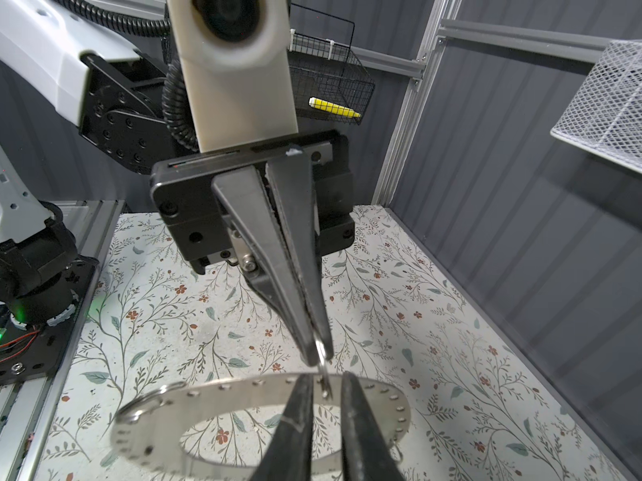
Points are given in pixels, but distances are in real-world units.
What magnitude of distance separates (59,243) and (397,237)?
680mm

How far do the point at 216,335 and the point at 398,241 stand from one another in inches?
19.66

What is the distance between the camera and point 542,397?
455 millimetres

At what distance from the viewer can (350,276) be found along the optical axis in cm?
60.0

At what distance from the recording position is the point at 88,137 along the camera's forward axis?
0.208 meters

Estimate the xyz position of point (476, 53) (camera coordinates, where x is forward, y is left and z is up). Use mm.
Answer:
(585, -349, 393)

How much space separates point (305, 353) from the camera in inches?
3.58

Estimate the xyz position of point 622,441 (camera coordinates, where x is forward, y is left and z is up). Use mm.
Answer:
(414, -470, -292)

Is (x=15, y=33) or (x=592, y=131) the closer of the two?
(x=15, y=33)

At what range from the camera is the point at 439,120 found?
0.697 meters

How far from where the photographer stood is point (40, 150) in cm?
55.7

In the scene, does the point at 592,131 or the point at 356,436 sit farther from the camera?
the point at 592,131

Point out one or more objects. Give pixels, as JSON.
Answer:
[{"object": "keyring", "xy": [207, 409]}]

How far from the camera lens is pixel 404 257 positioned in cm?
68.6

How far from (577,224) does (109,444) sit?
2.384 feet

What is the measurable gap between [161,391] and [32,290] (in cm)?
41.9

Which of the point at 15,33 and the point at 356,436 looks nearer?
the point at 356,436

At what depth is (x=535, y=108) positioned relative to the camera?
48.7 cm
